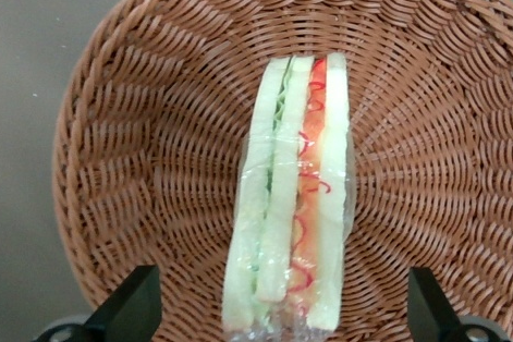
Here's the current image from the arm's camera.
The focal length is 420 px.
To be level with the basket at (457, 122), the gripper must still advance 11.5 cm.
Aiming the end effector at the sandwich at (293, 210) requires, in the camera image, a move up.
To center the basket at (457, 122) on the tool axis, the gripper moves 10.2 cm right and 4.4 cm up.
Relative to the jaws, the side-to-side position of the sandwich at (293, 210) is 0.1 cm right.
